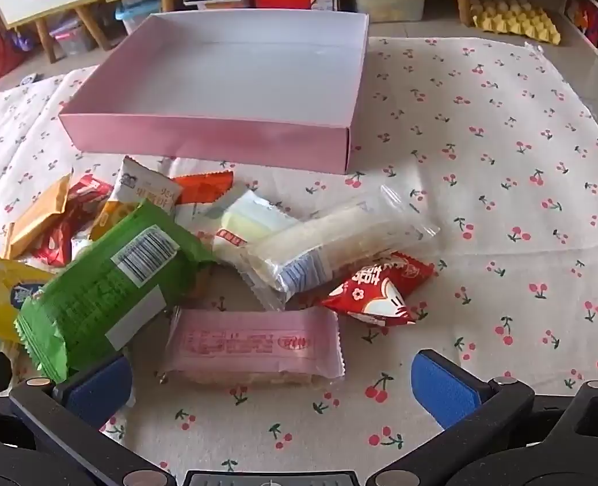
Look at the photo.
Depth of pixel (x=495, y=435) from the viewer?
6.9 cm

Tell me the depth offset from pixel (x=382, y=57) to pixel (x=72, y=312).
-23.3 cm

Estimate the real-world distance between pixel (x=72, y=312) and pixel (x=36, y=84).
43.5 cm

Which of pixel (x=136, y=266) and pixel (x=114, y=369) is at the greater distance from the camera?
pixel (x=136, y=266)

